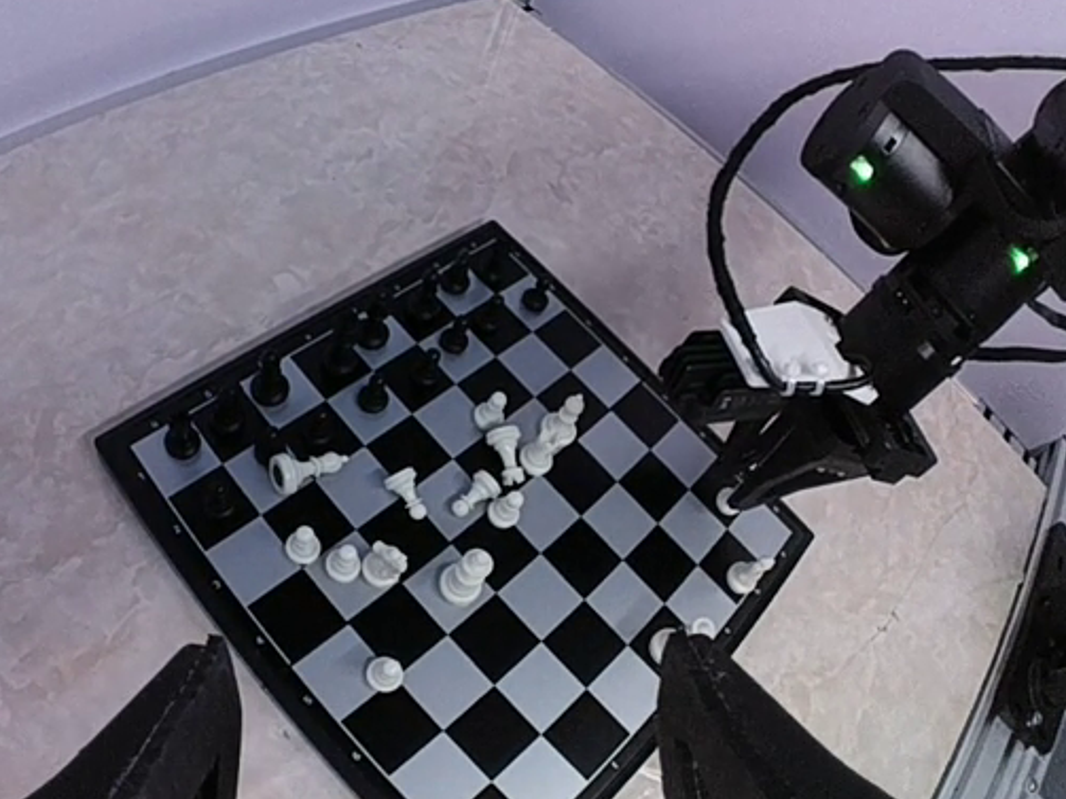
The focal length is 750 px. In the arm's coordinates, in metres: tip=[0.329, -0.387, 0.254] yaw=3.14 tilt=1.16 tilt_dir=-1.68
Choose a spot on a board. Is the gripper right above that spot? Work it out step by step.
Board: at (522, 711)
Where the gripper would land: (316, 778)
Error right in the image ≈ 0.089 m
Error up in the image ≈ 0.031 m
Image right, in the arm's axes = (cos(yaw), sin(yaw)) = (cos(3.14), sin(3.14)) = (-1.000, 0.002)
Image up, in the arm's axes = (-sin(yaw), cos(yaw)) = (-0.002, -1.000)
Move = error right · image right + error up · image up = 0.089 · (-1.000, 0.002) + 0.031 · (-0.002, -1.000) = (-0.089, -0.031) m
Goal = tip + move = (0.329, -0.387) + (-0.089, -0.031) = (0.240, -0.418) m
Distance to move = √((-0.089)² + (-0.031)²) = 0.094 m
Lined up (within 0.02 m)? 0.094 ≥ 0.02, so no
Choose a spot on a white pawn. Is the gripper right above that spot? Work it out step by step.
White pawn: at (460, 581)
Where the gripper would land: (316, 778)
Error right in the image ≈ 0.056 m
Error up in the image ≈ 0.086 m
Image right, in the arm's axes = (cos(yaw), sin(yaw)) = (cos(3.14), sin(3.14)) = (-1.000, 0.002)
Image up, in the arm's axes = (-sin(yaw), cos(yaw)) = (-0.002, -1.000)
Move = error right · image right + error up · image up = 0.056 · (-1.000, 0.002) + 0.086 · (-0.002, -1.000) = (-0.056, -0.086) m
Goal = tip + move = (0.329, -0.387) + (-0.056, -0.086) = (0.273, -0.473) m
Distance to move = √((-0.056)² + (-0.086)²) = 0.103 m
Lined up (within 0.02 m)? 0.103 ≥ 0.02, so no
